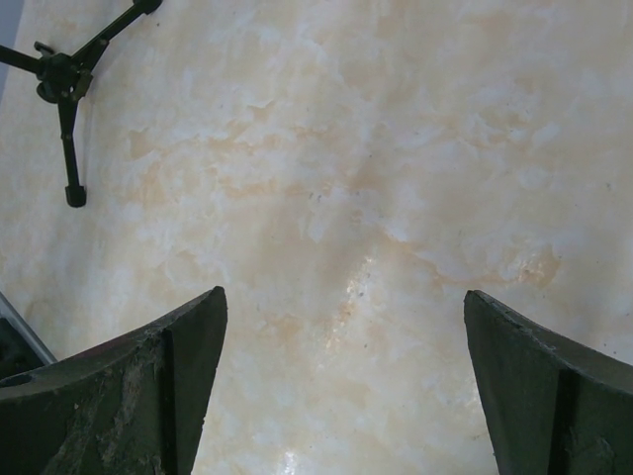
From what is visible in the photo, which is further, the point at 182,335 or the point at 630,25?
the point at 630,25

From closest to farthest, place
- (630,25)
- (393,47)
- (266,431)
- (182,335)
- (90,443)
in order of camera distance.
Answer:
(90,443) < (182,335) < (630,25) < (393,47) < (266,431)

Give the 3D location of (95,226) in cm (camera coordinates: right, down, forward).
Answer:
(-21.3, -1.1, 43.5)

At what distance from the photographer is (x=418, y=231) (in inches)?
9.19

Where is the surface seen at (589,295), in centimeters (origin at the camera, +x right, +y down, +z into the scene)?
(12.4, 2.6, 18.2)

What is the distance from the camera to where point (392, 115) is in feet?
0.815

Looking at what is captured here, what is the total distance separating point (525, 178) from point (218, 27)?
26.9cm

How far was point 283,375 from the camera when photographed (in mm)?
284

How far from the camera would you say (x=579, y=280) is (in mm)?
185

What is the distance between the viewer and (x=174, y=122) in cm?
37.1

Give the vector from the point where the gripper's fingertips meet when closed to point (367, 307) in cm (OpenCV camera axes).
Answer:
(2.0, 1.9, 10.1)

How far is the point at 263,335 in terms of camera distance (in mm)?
297

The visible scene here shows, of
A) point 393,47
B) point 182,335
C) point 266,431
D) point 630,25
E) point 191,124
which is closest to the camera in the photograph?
point 182,335

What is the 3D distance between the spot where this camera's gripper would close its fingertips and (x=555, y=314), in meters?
0.111

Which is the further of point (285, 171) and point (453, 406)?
point (285, 171)

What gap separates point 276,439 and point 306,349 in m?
0.066

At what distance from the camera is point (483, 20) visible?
8.64 inches

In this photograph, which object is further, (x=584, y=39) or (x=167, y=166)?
(x=167, y=166)

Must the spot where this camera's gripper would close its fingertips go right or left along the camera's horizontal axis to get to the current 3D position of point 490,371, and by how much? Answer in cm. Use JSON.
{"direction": "right", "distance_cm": 3.9}

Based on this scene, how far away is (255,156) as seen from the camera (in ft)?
1.024

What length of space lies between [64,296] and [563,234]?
46.6 cm

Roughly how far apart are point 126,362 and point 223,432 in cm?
25.7

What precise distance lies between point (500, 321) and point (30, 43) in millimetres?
644

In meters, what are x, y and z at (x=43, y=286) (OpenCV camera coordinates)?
(-0.296, 0.054, 0.491)

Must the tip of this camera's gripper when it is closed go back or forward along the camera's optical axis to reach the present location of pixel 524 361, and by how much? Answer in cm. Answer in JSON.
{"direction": "back", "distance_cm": 5.5}

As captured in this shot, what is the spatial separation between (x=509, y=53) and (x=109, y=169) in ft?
1.206

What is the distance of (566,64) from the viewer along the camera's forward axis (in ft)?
0.636
